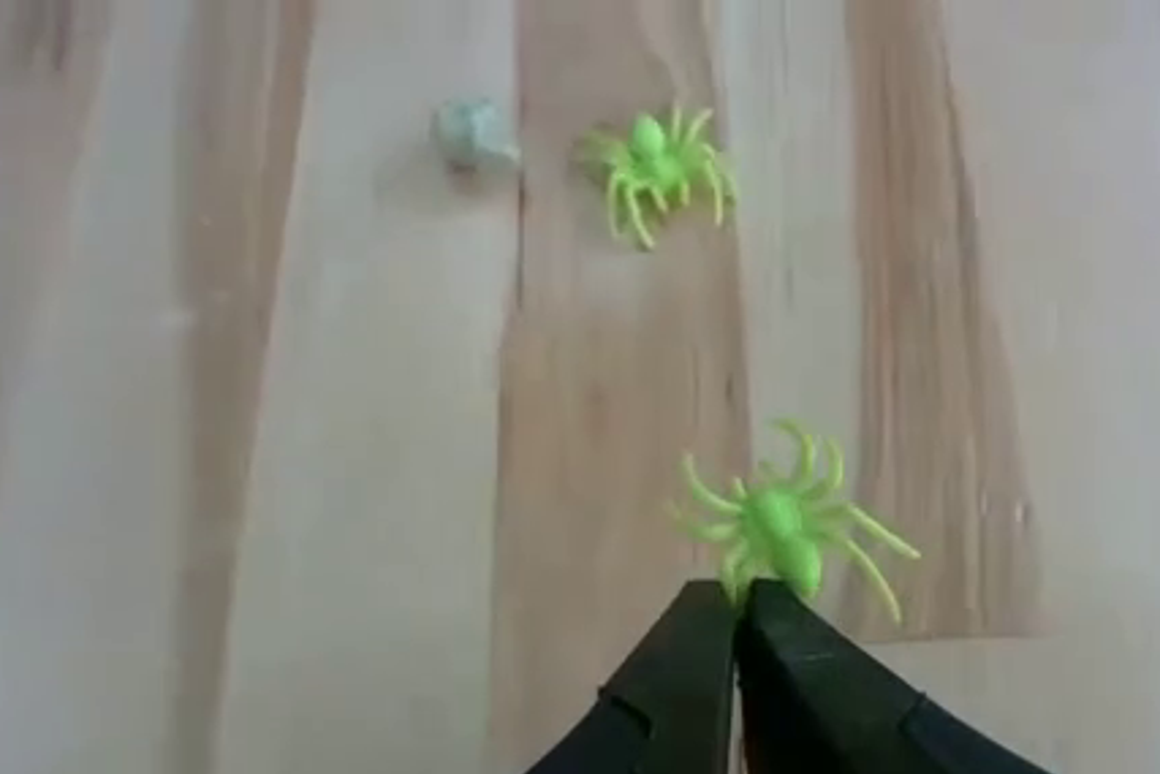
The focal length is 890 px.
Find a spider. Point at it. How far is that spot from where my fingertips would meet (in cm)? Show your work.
Where the fingertips would meet: pixel (752, 640), depth: about 10.9 cm
Spider: pixel (656, 164), depth: about 17.2 cm
Forward = object depth - fingertip depth = 17.2 - 10.9 = 6.3 cm
Right of the fingertips: about -1.3 cm
Down from the fingertips: about -8.1 cm
Straight-line distance = sqrt(forward^2 + right^2 + down^2) = sqrt(6.3^2 + (-1.3)^2 + (-8.1)^2) = 10.3 cm
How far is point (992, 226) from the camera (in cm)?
16.5
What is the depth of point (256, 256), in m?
0.171
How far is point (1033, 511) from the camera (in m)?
0.145
